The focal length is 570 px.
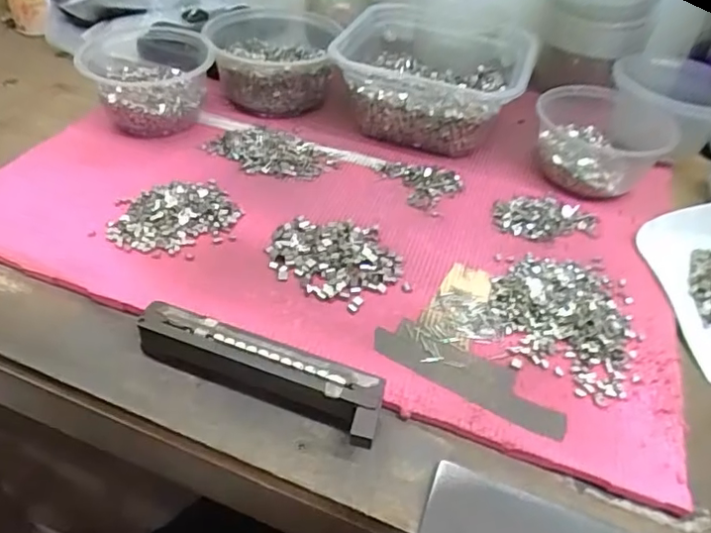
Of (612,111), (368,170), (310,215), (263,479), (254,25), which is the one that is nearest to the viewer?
(263,479)

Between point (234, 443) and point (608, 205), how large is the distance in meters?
0.362

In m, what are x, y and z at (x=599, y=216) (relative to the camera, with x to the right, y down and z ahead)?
(0.203, -0.042, 0.475)

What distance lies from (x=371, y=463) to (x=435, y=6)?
49.7cm

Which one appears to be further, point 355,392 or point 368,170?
point 368,170

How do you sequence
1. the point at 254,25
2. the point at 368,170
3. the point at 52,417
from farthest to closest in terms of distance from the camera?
1. the point at 254,25
2. the point at 368,170
3. the point at 52,417

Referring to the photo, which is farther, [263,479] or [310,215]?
[310,215]

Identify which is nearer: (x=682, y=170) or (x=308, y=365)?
(x=308, y=365)

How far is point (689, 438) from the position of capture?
33.3 centimetres

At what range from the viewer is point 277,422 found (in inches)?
12.91

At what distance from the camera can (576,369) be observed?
1.165 ft

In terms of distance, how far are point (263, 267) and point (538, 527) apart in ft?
0.773

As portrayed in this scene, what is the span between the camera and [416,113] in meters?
0.505

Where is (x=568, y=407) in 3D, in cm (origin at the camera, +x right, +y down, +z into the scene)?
(12.6, 8.3, 33.7)

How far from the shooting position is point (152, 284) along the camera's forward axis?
0.389 meters

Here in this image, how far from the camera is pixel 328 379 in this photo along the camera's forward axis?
1.035 feet

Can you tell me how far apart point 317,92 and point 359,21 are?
0.091 meters

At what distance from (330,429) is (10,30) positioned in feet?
2.096

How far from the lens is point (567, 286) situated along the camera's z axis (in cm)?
40.0

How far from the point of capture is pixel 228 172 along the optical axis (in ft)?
1.576

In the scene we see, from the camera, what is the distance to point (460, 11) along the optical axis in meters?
0.656

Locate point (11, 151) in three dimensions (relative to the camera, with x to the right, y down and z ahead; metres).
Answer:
(-0.293, -0.098, 0.486)

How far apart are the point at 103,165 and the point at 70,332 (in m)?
0.172
